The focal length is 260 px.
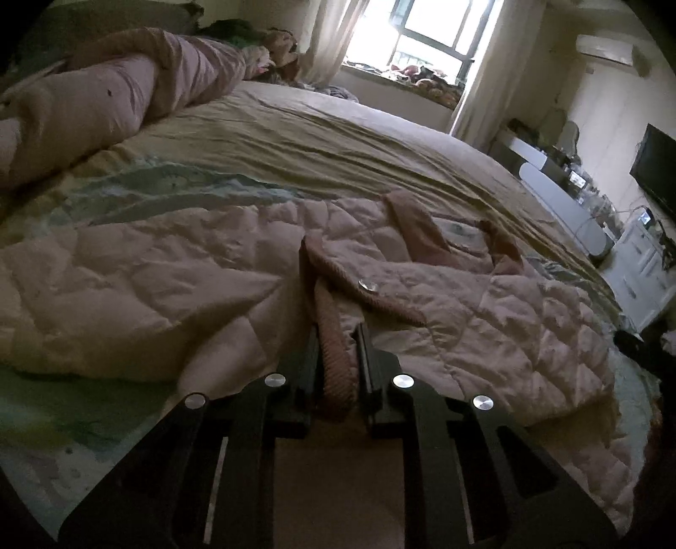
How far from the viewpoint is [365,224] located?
27.7 centimetres

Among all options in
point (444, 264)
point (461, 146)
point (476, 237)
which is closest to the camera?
point (444, 264)

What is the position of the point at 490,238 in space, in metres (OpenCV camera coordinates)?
(0.244, -0.049, 0.362)

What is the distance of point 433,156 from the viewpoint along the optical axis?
72.2cm

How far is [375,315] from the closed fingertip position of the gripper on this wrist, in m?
0.036

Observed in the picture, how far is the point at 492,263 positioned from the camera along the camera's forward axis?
0.319 meters

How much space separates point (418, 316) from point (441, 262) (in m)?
0.125

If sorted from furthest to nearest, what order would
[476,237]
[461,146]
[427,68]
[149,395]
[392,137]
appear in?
[427,68] > [461,146] > [392,137] > [476,237] > [149,395]

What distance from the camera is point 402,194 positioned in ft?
1.095

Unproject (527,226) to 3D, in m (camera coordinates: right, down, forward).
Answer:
(0.488, -0.111, 0.536)

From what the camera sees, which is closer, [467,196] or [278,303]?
[278,303]

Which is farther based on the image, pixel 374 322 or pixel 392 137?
pixel 392 137

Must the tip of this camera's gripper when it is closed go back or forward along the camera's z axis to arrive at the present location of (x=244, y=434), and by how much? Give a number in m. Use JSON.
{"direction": "back", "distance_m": 0.079}

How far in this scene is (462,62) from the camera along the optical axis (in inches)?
83.36

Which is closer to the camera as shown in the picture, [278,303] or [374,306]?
[374,306]

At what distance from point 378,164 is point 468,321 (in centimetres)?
44.7

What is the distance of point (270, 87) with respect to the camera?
109.4 cm

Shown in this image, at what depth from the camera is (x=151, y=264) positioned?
16.3 centimetres

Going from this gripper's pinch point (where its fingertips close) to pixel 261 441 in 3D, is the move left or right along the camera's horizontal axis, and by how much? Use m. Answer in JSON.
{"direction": "left", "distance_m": 0.018}

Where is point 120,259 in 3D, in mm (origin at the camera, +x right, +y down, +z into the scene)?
(-183, -8, 162)

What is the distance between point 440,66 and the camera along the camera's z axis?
225.0cm

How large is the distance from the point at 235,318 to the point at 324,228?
0.132 metres

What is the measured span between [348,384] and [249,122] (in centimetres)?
68.4

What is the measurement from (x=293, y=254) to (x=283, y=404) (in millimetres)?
162

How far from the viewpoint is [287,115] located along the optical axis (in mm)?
682

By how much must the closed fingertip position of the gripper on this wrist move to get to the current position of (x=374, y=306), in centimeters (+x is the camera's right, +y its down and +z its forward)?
(2.3, -1.2, 2.7)

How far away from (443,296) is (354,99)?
7.540ft
